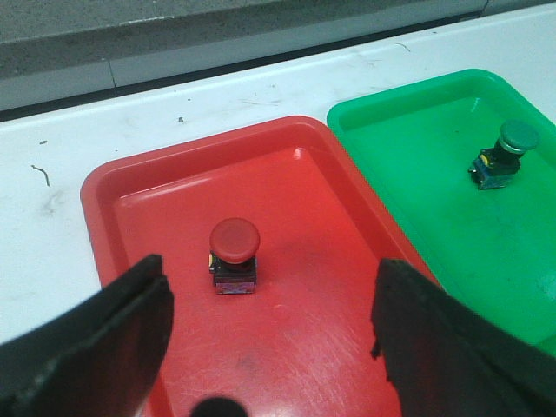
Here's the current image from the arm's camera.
the green button at 508,154 camera depth (millimeters):
434
depth at the red tray at 321,348 (millimeters):
354
pixel 160,373 camera range (millimeters):
332
distance from the red tray at 321,348 to the green tray at 452,209 (millimeters):
212
the red button at 233,254 z distance from camera (millimeters):
316
3D distance between the green button at 508,154 and the red button at 233,254 (millimeters):
303
real distance pixel 426,170 to pixel 258,142 (millimeters):
194
the green tray at 452,209 camera range (millimeters):
456
